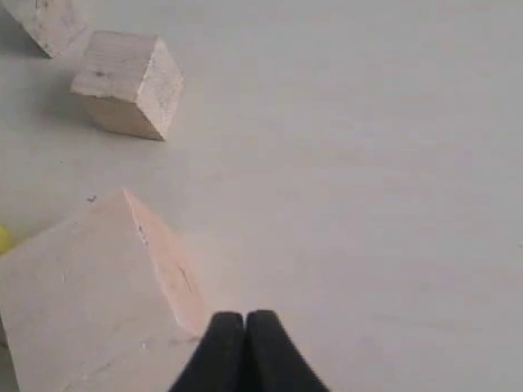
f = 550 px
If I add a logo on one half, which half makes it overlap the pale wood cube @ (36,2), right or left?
left

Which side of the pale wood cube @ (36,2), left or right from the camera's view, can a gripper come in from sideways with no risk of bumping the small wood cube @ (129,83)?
left

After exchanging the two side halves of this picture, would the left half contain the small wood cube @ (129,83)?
no

